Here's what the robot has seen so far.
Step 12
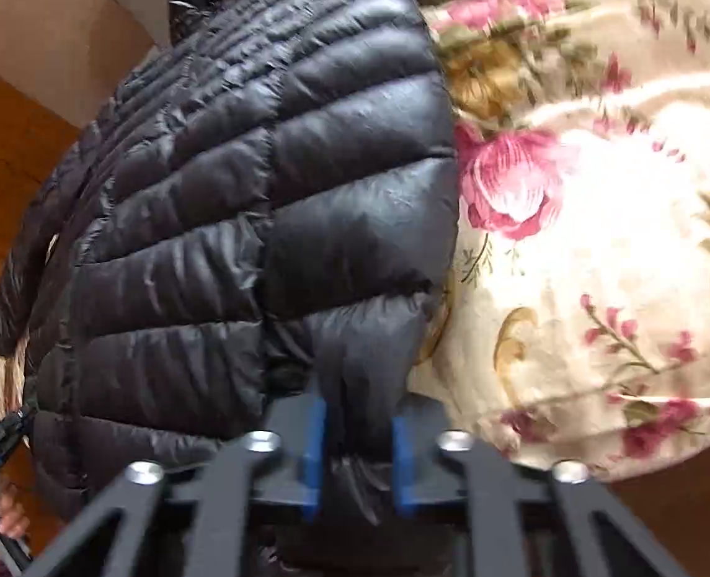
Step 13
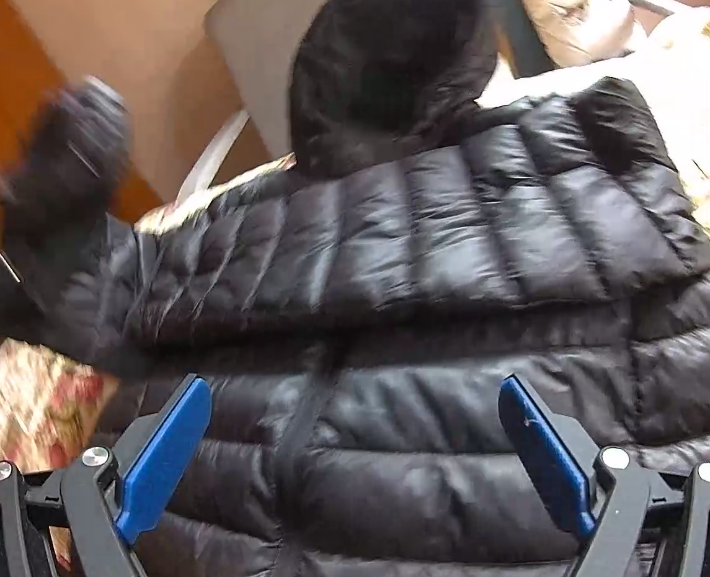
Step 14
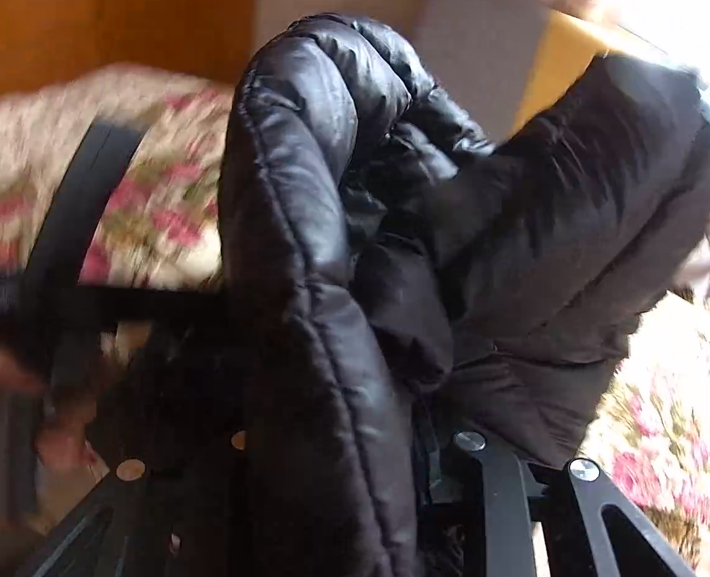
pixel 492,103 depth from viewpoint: 989 millimeters
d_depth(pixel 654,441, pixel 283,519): 234 millimeters
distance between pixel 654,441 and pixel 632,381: 79 millimeters
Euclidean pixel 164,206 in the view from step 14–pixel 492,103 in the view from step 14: 971 millimeters
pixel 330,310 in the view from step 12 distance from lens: 127 millimeters
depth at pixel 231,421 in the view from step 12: 141 millimeters
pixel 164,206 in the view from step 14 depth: 411 millimeters
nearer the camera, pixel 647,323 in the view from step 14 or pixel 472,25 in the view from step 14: pixel 647,323 in the view from step 14
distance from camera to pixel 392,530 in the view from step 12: 105 millimeters
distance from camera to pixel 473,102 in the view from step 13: 322 millimeters
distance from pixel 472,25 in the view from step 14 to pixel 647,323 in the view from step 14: 961 millimeters
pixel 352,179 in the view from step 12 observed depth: 134 millimeters
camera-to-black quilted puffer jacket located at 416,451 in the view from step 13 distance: 147 millimeters
